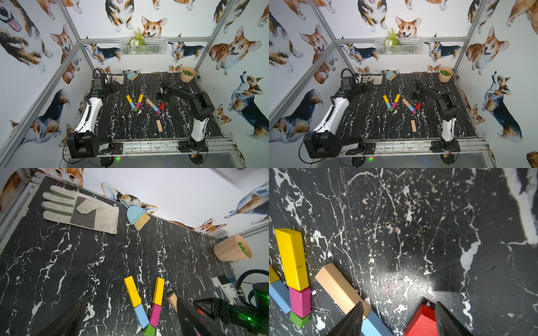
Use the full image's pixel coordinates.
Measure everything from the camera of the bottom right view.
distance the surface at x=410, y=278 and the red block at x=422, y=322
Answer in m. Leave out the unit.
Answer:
0.048
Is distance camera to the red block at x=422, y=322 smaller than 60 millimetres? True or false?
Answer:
False.
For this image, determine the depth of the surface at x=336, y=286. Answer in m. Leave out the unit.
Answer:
0.131
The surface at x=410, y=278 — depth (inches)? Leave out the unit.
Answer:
4.5
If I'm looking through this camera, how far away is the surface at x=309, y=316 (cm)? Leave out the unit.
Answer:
19.6
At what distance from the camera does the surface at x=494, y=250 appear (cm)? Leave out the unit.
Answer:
8.4
